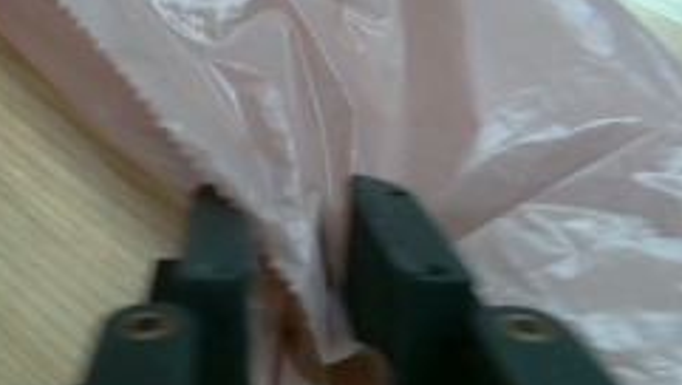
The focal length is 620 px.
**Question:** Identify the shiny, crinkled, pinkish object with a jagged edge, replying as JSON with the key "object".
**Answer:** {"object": "plastic bag"}

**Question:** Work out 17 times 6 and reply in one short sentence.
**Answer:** 17 times 6 is 102.

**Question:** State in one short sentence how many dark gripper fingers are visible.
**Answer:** There are two dark gripper fingers.

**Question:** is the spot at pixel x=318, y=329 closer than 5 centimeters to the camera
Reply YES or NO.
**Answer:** NO.

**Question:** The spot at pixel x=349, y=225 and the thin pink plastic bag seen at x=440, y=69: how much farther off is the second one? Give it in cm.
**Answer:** 3.4

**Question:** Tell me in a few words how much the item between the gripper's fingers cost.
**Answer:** Can't tell from the photo.

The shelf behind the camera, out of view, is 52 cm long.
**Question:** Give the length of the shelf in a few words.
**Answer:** 52 cm

